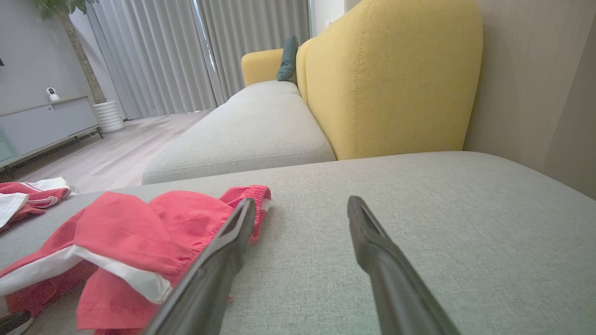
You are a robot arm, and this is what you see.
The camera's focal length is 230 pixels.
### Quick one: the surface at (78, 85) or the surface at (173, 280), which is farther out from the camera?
surface at (78, 85)

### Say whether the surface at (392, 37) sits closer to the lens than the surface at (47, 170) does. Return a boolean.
true

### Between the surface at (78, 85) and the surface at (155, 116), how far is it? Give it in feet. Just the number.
3.4

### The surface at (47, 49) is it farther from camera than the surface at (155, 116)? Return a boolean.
false

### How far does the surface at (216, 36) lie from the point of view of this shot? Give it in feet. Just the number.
10.5

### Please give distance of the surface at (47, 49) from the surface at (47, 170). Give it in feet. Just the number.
5.0

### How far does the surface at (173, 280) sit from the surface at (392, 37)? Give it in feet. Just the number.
1.8

